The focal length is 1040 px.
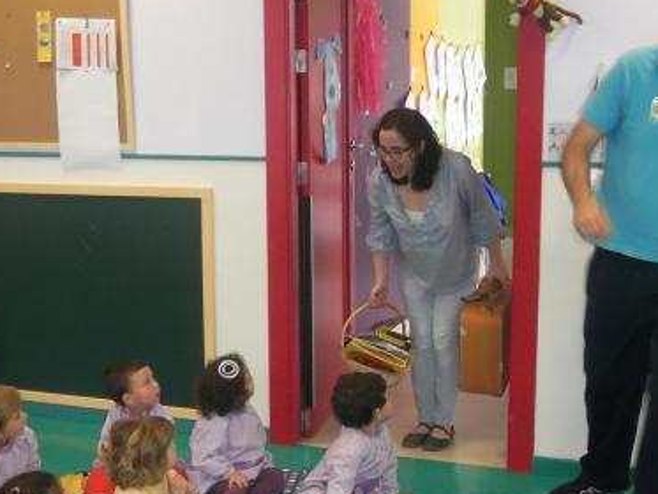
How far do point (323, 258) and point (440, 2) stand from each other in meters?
3.18

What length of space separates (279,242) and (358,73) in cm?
128

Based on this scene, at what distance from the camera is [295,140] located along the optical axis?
13.3ft

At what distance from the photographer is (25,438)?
3.29 m

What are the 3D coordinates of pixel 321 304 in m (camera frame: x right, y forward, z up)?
(-0.03, 4.42, -0.24)

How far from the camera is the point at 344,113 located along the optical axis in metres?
4.77

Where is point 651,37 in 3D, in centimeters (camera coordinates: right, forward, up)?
(107, 348, 69)

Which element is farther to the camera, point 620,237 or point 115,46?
point 115,46

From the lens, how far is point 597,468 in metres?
3.48

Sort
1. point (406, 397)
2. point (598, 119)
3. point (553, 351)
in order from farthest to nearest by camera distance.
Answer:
1. point (406, 397)
2. point (553, 351)
3. point (598, 119)

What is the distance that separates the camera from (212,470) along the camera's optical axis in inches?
137

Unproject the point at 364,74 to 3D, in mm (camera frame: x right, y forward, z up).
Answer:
(171, 5083, 829)

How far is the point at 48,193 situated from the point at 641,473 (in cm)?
265

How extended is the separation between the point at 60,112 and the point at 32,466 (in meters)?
1.60

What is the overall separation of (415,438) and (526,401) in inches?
22.1

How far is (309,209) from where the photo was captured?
418cm

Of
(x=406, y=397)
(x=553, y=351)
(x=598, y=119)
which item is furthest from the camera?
(x=406, y=397)

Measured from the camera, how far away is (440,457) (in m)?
4.04

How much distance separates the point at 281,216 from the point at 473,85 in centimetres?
456

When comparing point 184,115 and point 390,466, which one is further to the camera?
point 184,115

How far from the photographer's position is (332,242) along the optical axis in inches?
180

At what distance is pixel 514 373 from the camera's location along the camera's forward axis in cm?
382
